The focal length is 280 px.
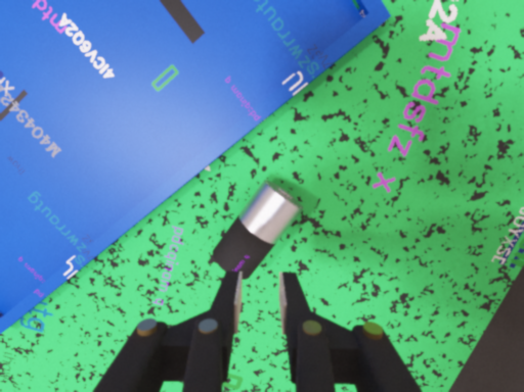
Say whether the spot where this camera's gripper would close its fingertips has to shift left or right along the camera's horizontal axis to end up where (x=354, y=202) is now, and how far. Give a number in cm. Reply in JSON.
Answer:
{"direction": "right", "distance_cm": 5.4}

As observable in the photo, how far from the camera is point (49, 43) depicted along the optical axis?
0.142 m

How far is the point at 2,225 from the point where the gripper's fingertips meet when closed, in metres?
0.169

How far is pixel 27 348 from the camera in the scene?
18.9cm

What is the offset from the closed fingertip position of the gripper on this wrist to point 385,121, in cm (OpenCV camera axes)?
(6.7, -7.3, 4.8)

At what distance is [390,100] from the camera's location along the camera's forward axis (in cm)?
14.7

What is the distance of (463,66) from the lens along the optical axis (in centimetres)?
14.2

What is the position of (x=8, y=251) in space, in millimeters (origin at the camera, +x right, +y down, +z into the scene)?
(-156, 34, 170)

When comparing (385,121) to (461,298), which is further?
(461,298)

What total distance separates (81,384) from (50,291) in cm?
8.1

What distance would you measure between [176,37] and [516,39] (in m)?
0.172

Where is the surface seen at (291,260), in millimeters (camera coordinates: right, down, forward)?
(18, 40, 169)

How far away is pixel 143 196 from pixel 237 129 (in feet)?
0.223

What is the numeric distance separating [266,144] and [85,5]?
4.47 inches

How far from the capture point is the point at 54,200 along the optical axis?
161 millimetres

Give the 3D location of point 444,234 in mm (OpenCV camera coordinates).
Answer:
(108, 23, 163)

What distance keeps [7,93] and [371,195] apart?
0.207m

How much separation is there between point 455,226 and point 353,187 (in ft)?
0.214

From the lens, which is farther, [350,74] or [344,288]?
[344,288]

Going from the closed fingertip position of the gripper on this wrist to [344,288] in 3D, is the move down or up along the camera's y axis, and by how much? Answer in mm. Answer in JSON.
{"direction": "down", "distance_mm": 25}

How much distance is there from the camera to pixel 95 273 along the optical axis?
0.574 feet

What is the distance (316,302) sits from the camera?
17.6 centimetres

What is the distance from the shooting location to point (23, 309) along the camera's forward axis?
170 mm

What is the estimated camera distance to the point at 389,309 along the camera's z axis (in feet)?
0.575
